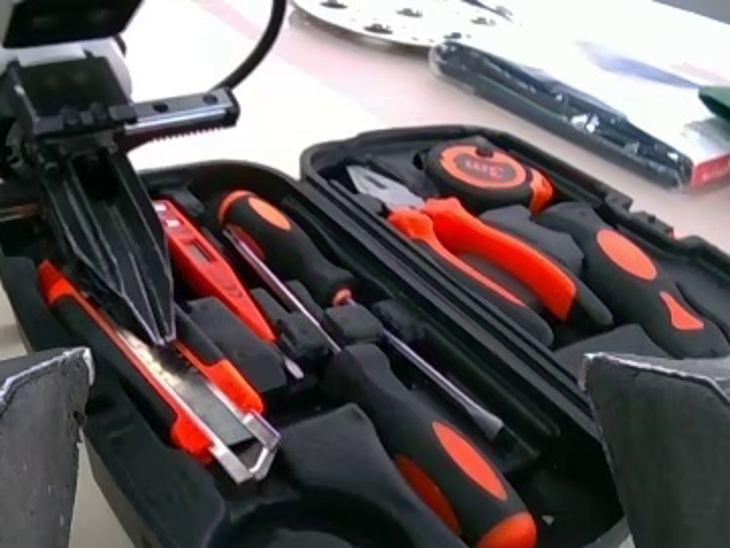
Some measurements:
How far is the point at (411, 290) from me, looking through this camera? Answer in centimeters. 31.1 centimeters
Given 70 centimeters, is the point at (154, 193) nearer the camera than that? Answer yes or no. Yes
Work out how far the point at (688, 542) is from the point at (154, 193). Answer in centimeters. 30.4 centimeters
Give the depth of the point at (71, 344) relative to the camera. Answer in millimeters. 258 millimeters
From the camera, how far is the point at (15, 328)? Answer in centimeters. 29.3 centimeters
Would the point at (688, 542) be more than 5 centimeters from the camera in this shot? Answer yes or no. Yes
